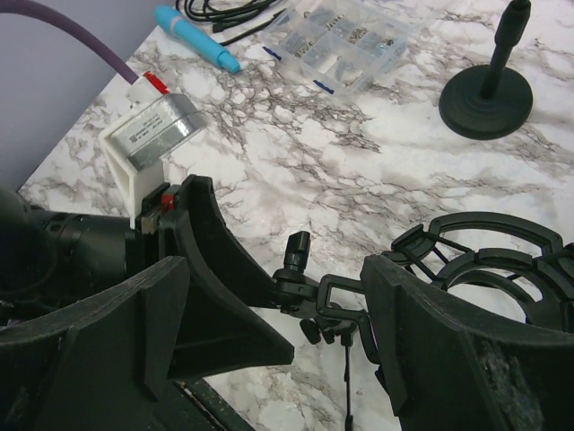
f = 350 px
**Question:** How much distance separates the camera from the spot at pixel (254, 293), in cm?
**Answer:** The camera is 28.3cm from the spot at pixel (254, 293).

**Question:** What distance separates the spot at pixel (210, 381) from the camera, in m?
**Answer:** Estimated at 0.440m.

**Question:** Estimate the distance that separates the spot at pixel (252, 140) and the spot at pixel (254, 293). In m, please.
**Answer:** Best guess: 0.323m.

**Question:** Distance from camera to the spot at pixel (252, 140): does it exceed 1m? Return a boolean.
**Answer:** false

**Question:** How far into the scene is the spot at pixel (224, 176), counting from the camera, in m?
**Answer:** Its depth is about 0.540m.

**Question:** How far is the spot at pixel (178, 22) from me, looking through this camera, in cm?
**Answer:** Roughly 63.9cm from the viewpoint.

